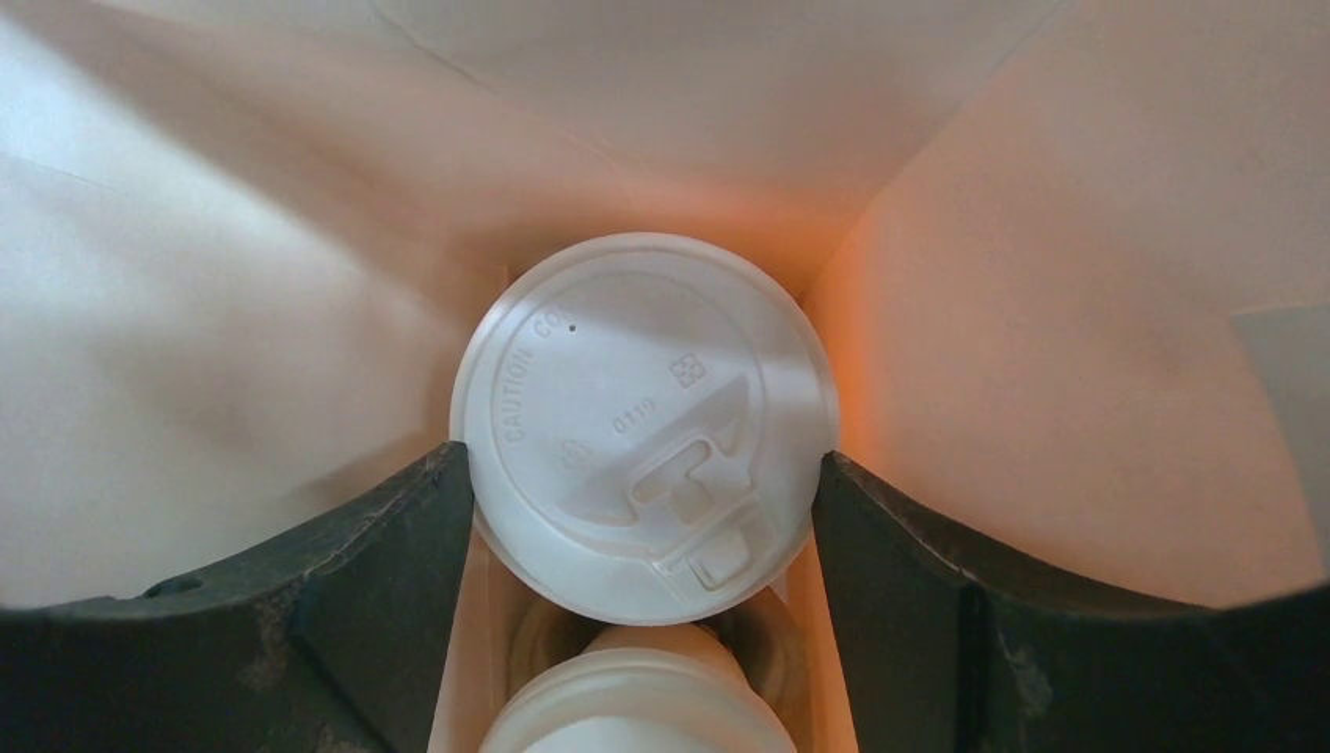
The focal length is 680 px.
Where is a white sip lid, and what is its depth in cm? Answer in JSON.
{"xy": [648, 414], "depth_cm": 13.5}
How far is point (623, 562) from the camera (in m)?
0.13
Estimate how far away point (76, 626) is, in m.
0.05
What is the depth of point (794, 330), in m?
0.13
